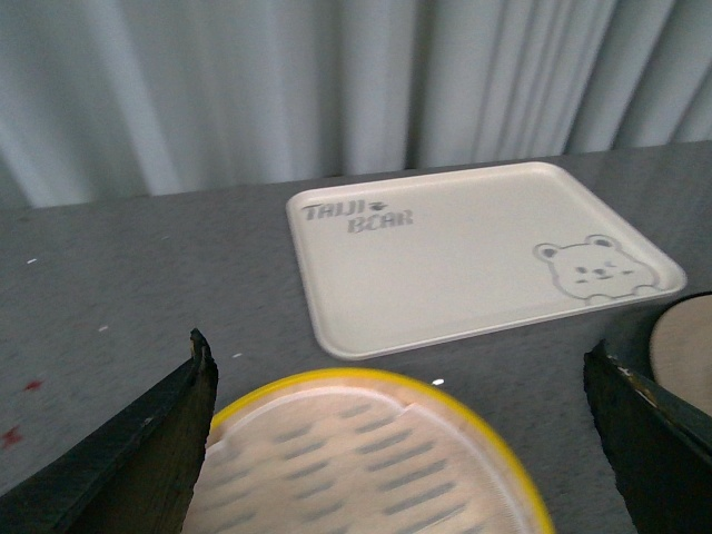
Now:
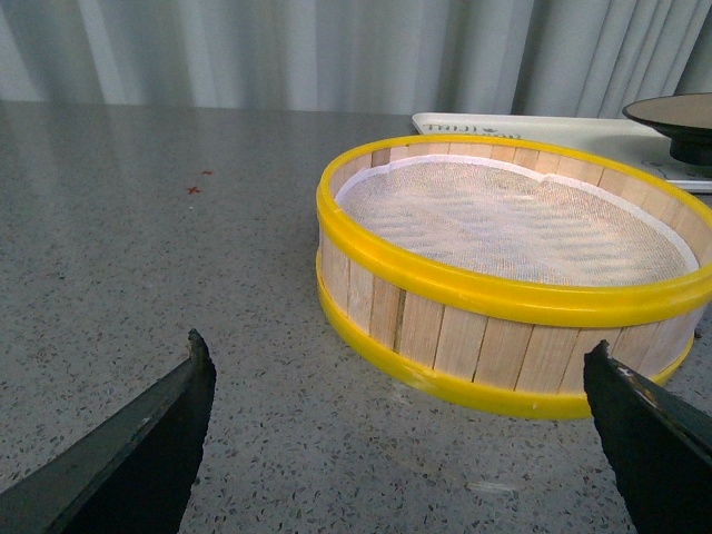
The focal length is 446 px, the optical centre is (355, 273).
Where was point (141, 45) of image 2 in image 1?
out of view
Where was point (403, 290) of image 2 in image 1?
out of view
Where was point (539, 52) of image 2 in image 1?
[425, 99]
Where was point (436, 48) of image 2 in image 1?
[308, 109]
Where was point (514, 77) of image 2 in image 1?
[402, 128]
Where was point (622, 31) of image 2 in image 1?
[510, 77]
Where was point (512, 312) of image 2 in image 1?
out of view
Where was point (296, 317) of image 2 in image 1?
out of view
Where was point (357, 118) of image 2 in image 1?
[230, 199]
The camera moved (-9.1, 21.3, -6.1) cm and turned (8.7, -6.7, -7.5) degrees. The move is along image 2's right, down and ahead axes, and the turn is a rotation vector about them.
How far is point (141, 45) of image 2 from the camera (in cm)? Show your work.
Same point in image 1: out of view, so can't triangulate
Depth by eye ≈ 65.8 cm
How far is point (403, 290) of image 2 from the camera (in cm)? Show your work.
Same point in image 1: out of view, so can't triangulate
Depth by eye ≈ 18.9 cm
